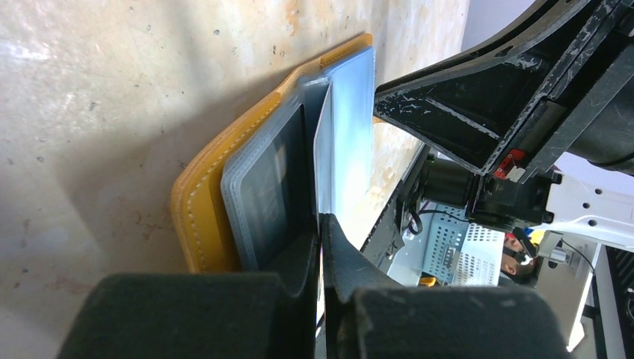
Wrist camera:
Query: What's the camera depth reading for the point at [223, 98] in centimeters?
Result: ~10.1 cm
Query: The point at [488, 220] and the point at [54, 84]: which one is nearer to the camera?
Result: the point at [54, 84]
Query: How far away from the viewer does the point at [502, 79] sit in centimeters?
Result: ~17.2 cm
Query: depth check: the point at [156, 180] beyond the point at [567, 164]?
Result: no
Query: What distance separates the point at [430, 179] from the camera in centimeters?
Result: ~42.6 cm
